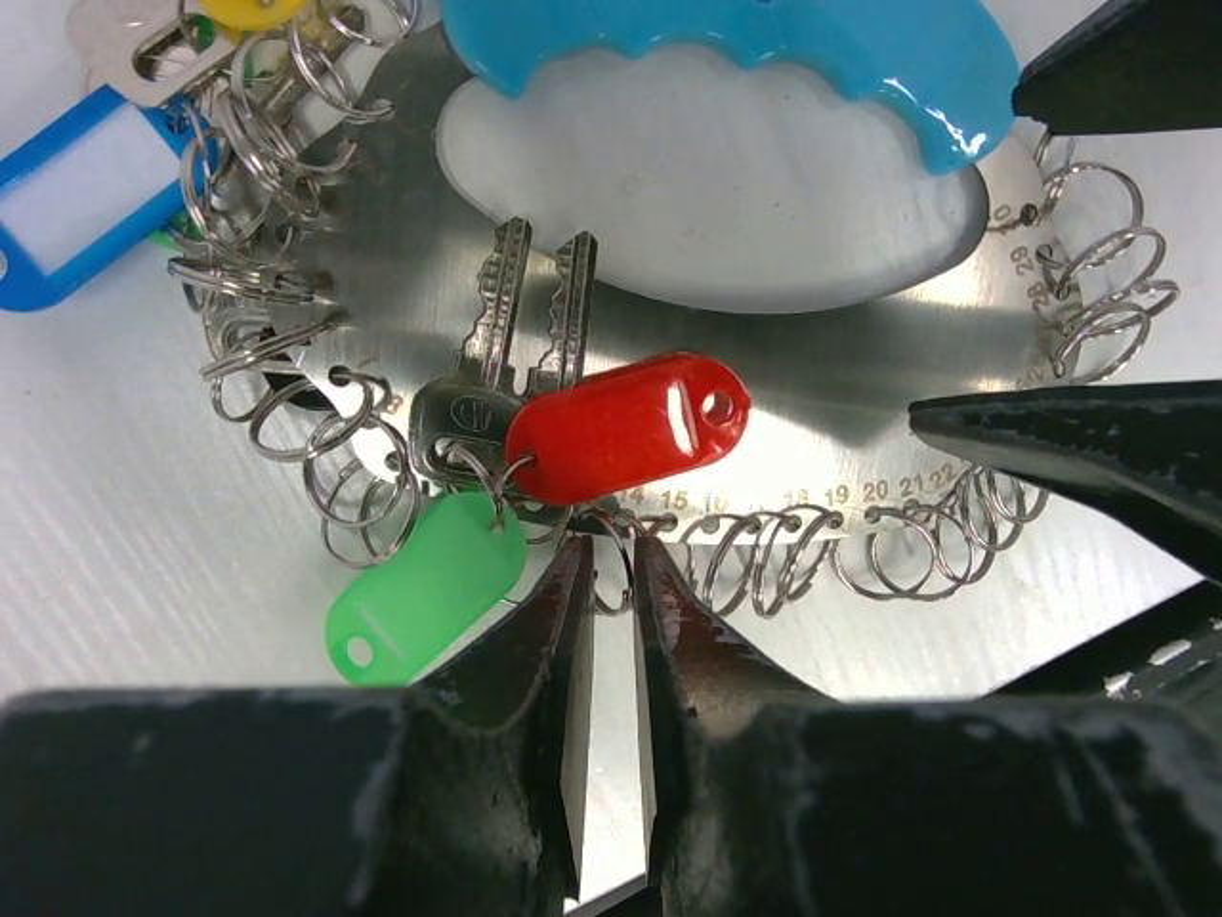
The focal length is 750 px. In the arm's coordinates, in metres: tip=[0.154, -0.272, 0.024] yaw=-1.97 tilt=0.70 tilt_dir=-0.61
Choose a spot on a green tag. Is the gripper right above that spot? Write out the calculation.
Green tag: pixel (409, 606)
Spot straight below the gripper: (602, 537)
Offset right in the picture ≈ -0.039 m
Offset up in the picture ≈ -0.007 m
Picture right, in the arm's axes = (cos(yaw), sin(yaw)) = (cos(-1.97), sin(-1.97)) = (-0.389, -0.921)
Picture up, in the arm's axes = (-sin(yaw), cos(yaw)) = (0.921, -0.389)
Move = offset right · picture right + offset up · picture up = -0.039 · (-0.389, -0.921) + (-0.007) · (0.921, -0.389) = (0.009, 0.039) m
Goal = tip + move = (0.154, -0.272) + (0.009, 0.039) = (0.163, -0.233) m
Distance to move = √(0.009² + 0.039²) = 0.040 m
Lined up (within 0.02 m)? 0.040 ≥ 0.02, so no
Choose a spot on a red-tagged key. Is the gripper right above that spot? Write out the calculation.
Red-tagged key: pixel (655, 419)
Spot straight below the gripper: (602, 537)
Offset right in the picture ≈ 0.008 m
Offset up in the picture ≈ 0.028 m
Picture right, in the arm's axes = (cos(yaw), sin(yaw)) = (cos(-1.97), sin(-1.97)) = (-0.389, -0.921)
Picture up, in the arm's axes = (-sin(yaw), cos(yaw)) = (0.921, -0.389)
Move = offset right · picture right + offset up · picture up = 0.008 · (-0.389, -0.921) + 0.028 · (0.921, -0.389) = (0.023, -0.018) m
Goal = tip + move = (0.154, -0.272) + (0.023, -0.018) = (0.177, -0.290) m
Distance to move = √(0.023² + (-0.018)²) = 0.029 m
Lined up (within 0.02 m)? 0.029 ≥ 0.02, so no
